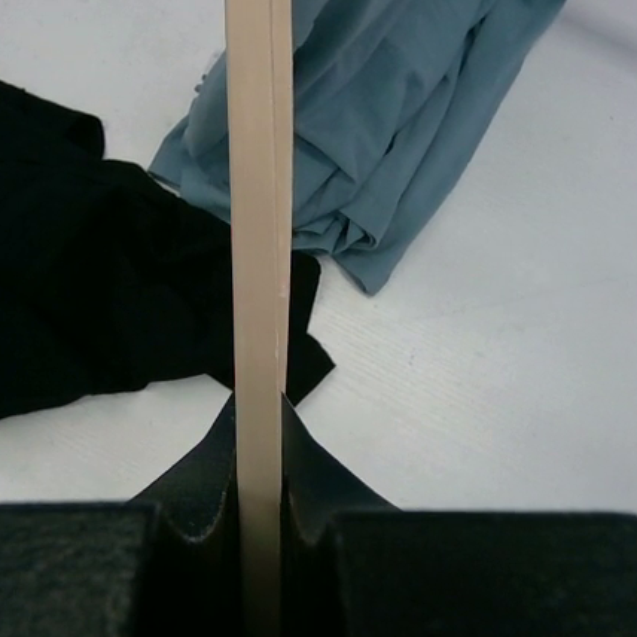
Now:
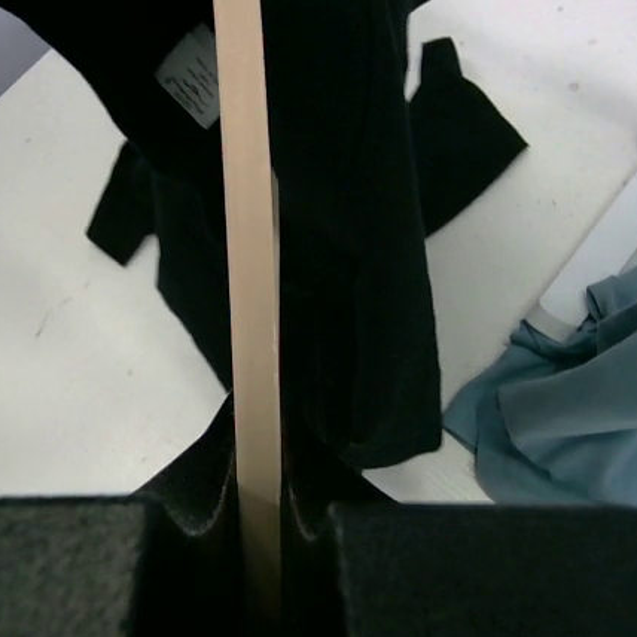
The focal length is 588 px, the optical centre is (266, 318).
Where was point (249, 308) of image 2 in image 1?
moved
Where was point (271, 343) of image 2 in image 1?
moved
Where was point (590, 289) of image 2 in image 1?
hidden
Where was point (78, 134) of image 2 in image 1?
out of view
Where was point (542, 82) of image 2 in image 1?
out of view
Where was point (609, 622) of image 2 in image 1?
on the gripper
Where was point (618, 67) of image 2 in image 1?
out of view
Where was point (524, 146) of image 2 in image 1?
out of view
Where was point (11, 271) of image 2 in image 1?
out of view
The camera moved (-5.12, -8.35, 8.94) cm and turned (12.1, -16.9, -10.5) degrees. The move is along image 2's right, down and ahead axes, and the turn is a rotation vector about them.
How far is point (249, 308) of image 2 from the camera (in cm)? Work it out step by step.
In image 1: it moved, so can't triangulate
Depth by eye ≈ 8.6 cm
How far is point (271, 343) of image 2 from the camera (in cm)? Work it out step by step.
In image 1: it moved, so can't triangulate
Depth by eye ≈ 8.6 cm
